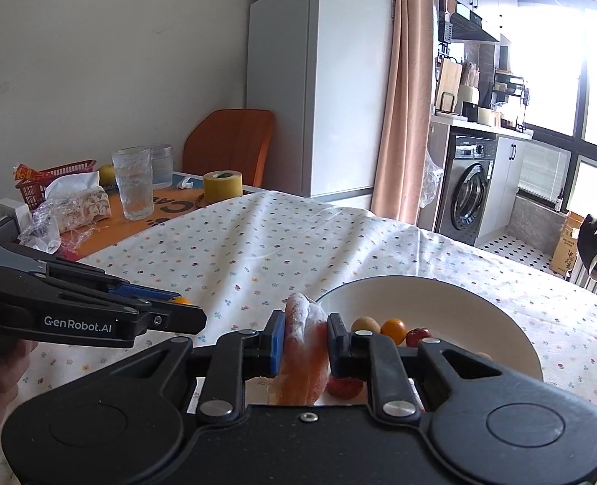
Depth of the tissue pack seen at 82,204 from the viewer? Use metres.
around 0.479 metres

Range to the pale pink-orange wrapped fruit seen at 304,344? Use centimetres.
around 11.8 centimetres

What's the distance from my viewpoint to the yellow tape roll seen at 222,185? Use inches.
around 23.3 inches

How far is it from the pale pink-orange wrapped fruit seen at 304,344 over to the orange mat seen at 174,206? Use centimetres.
around 55.2 centimetres

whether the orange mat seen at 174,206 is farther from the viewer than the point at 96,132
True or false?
false

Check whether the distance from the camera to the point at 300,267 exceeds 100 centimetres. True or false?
false

